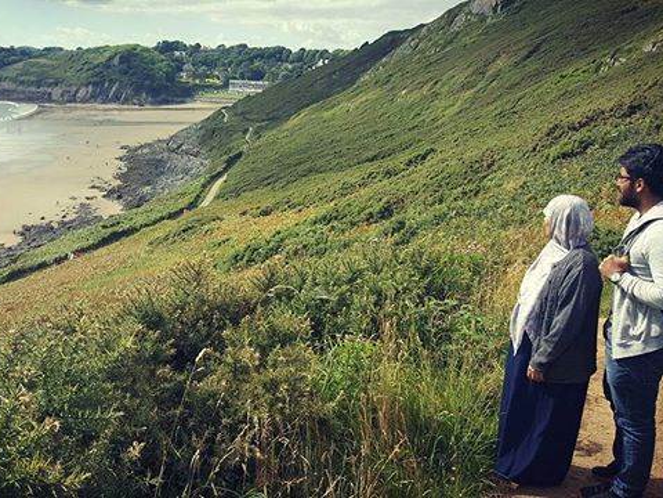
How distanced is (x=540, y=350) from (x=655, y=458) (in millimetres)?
1514

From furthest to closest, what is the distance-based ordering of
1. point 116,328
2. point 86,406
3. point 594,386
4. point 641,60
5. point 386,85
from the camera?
point 386,85
point 641,60
point 594,386
point 116,328
point 86,406

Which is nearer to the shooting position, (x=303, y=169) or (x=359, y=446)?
(x=359, y=446)

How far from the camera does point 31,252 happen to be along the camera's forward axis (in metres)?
39.9

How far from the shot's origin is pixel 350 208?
3035 cm

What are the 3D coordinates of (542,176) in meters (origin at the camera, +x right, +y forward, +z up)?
(8.02, 23.45, 2.78)

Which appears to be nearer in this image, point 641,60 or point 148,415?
point 148,415

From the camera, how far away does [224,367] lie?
14.1 feet

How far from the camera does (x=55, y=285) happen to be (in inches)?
1143

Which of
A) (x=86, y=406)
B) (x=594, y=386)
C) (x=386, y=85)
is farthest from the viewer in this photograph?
(x=386, y=85)

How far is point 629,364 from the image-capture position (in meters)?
4.19

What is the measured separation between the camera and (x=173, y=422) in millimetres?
3910

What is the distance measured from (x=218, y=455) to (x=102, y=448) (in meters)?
0.73

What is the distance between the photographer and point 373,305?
6.08 meters

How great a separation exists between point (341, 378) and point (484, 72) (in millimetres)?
61081

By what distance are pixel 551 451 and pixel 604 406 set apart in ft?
5.19

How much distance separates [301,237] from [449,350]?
68.8ft

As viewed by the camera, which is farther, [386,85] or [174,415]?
[386,85]

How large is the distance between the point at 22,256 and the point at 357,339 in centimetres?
3983

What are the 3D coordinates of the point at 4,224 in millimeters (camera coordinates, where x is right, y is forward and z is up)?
(-26626, 46851, 1975)

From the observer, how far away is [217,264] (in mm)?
25522

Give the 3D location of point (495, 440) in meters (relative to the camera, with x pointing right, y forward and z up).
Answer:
(1.21, 4.52, -1.42)

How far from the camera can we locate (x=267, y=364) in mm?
4449
